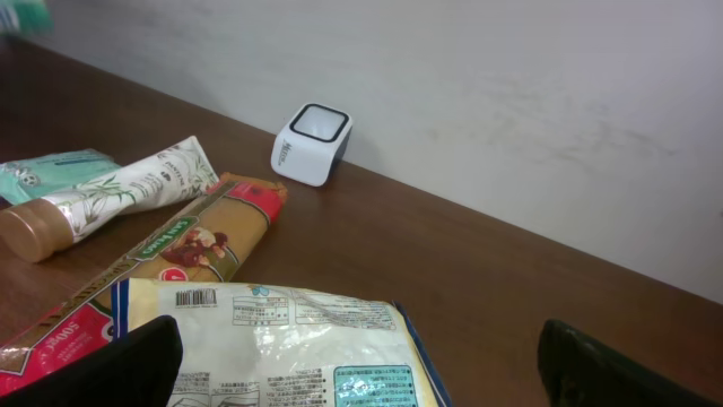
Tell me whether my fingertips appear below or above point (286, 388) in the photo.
above
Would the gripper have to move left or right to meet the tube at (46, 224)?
left
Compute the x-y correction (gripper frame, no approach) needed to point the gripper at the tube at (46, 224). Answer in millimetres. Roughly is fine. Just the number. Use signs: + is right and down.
(-253, 67)
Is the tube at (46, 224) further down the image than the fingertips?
no
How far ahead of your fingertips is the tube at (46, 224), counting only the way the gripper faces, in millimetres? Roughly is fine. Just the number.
186
